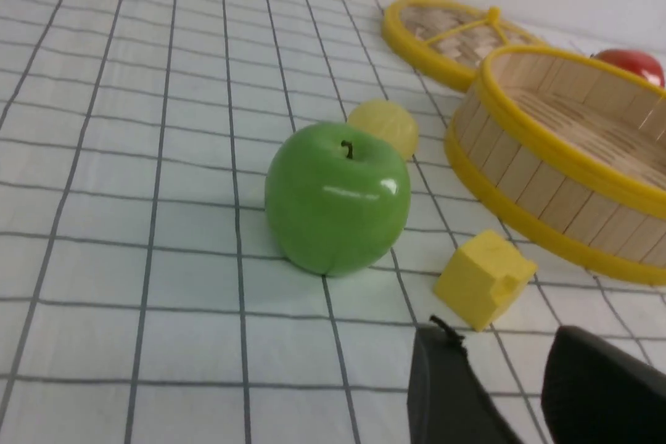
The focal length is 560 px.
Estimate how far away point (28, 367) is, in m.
0.234
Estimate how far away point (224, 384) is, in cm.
25.0
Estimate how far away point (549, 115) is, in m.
0.486
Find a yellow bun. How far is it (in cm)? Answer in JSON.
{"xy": [379, 116], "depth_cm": 39.8}
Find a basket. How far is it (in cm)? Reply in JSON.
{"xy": [541, 176], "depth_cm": 37.0}
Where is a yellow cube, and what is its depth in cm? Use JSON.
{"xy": [486, 275], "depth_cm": 29.6}
